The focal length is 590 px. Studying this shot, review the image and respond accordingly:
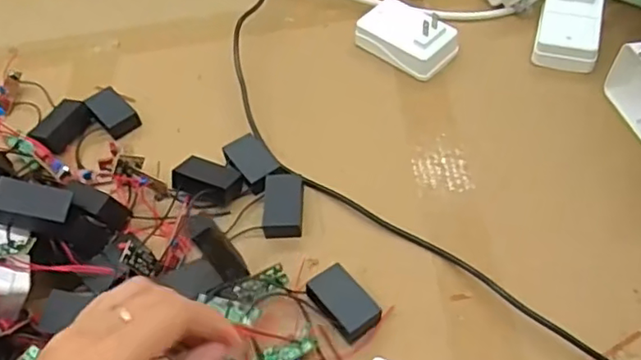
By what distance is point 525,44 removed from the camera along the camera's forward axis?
1.832 feet

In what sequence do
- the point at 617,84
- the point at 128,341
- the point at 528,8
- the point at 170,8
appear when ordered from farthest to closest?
1. the point at 170,8
2. the point at 528,8
3. the point at 617,84
4. the point at 128,341

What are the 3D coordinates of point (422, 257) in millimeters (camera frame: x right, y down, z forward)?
(75, 57, 435)

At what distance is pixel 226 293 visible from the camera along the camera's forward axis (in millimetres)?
411

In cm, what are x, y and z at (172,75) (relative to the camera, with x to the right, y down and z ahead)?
(-14.4, -10.1, 58.2)

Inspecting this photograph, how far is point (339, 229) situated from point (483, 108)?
17.5 centimetres

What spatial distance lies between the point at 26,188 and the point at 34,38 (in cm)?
29.3

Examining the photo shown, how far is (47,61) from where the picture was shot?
0.606 metres

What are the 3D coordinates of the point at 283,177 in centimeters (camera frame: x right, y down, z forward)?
(-2.9, -0.2, 47.4)

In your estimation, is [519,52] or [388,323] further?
[519,52]

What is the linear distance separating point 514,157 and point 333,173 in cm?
14.9

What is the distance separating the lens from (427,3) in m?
0.611

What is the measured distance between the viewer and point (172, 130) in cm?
53.8

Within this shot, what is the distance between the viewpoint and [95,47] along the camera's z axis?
0.624 meters

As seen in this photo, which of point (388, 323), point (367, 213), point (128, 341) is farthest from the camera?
point (367, 213)

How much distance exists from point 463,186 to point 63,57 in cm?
42.2

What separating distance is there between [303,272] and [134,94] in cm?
26.0

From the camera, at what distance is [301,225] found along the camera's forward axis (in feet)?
1.493

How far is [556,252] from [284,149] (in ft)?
0.751

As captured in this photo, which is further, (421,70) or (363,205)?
(421,70)

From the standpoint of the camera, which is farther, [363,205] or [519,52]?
[519,52]

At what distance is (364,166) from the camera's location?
491 millimetres

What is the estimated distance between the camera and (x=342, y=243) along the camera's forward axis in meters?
0.447
